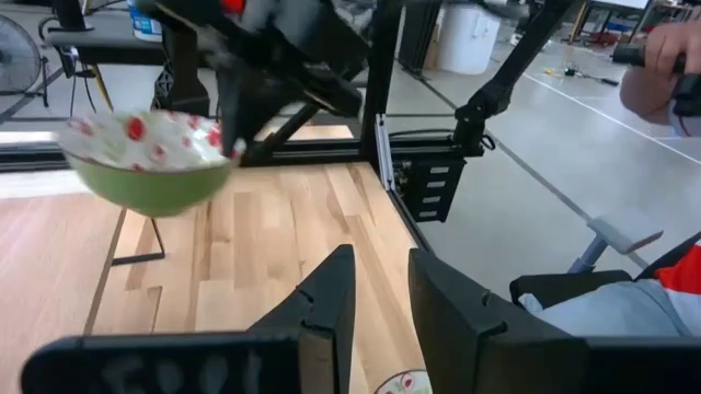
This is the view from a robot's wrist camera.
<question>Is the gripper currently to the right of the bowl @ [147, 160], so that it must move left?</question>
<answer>Yes</answer>
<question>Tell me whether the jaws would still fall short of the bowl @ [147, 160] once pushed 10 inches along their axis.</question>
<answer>No</answer>
